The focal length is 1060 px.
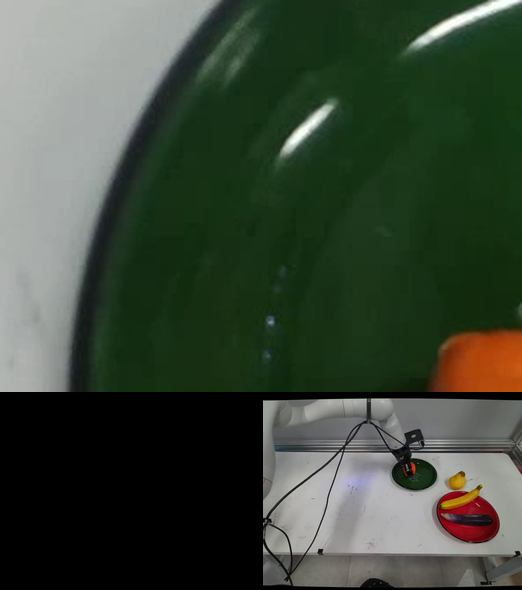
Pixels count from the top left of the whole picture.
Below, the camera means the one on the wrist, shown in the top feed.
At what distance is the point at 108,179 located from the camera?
239mm

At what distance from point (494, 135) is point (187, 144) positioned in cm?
6.2

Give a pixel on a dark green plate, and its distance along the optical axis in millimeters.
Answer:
[346, 195], 220 millimeters

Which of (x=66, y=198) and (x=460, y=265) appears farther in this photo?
(x=66, y=198)

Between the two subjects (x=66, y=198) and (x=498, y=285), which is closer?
(x=498, y=285)

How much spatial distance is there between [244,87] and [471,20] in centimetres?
4.9

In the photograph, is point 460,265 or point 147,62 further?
point 147,62

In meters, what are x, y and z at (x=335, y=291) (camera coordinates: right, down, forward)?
(0.015, 0.020, 0.218)

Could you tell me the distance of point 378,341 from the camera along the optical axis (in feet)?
0.70

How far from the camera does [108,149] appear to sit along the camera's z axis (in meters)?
0.24

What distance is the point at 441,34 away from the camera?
22.1 centimetres

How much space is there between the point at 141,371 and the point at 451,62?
8.9 centimetres

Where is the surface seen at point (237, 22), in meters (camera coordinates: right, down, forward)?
(-0.004, -0.034, 0.216)

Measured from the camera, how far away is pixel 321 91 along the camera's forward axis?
221mm

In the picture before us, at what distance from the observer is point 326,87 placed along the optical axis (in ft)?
0.72

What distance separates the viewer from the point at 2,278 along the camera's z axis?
0.24 meters

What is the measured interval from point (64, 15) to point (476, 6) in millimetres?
92

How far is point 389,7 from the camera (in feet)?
0.72
